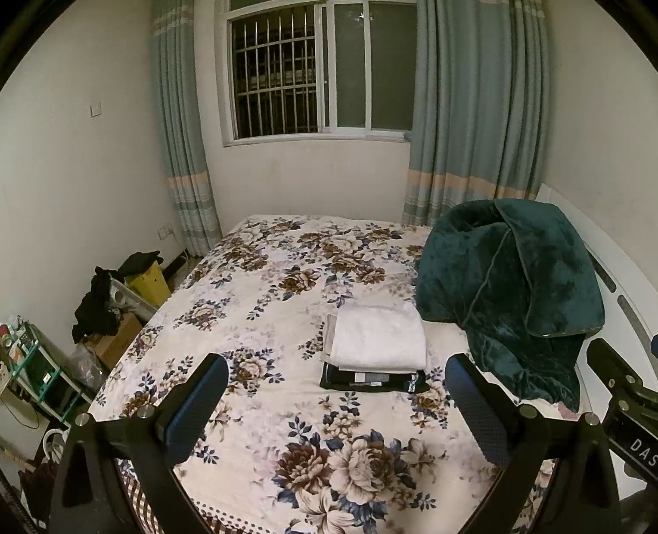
Where in the image do you see a bed, and how far from the camera (in m)? Return JSON.

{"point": [256, 295], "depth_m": 1.07}

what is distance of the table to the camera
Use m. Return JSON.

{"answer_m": null}

How much distance separates the camera from the folded dark garment at (x=372, y=381) in m? Return JSON.

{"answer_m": 0.70}

Looking at this photo, what's the depth of the folded white garment in m? Return JSON.

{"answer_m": 0.70}

So how far away from us is the dark green plush blanket in this picture in m? Return JSON.

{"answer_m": 0.85}

